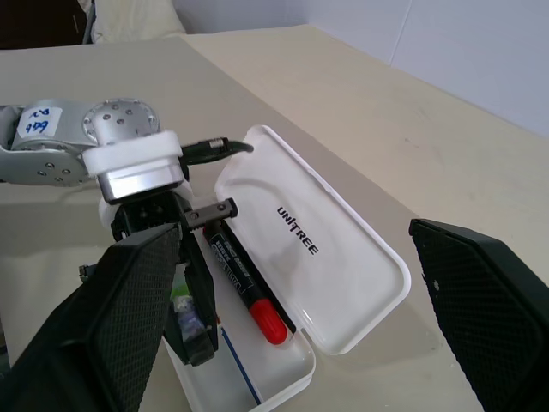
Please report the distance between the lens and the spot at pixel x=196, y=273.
0.20 m

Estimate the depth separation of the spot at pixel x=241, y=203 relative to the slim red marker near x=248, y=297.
0.05 m

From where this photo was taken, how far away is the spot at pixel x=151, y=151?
0.18 m

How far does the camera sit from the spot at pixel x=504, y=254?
0.07 m

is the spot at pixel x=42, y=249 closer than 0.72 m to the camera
yes

